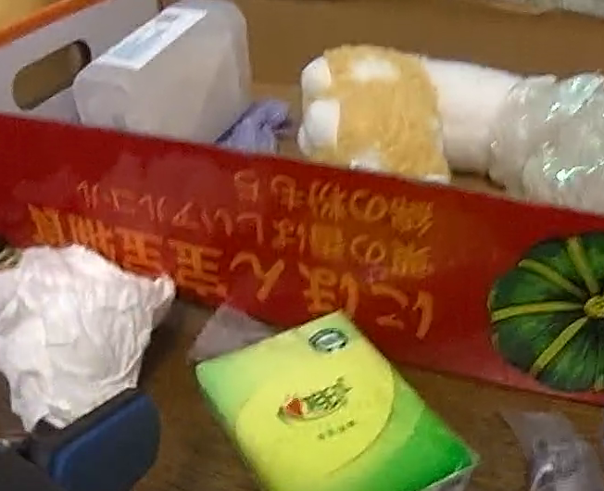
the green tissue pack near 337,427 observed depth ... 17.3 cm
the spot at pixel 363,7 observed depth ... 38.8 cm
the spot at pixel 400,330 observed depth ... 21.1 cm
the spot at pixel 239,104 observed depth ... 33.7 cm
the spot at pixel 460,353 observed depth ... 20.7 cm
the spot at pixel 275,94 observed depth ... 42.2 cm
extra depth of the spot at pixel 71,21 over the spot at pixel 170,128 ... 6.5 cm
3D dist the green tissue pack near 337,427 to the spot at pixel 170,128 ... 17.4 cm
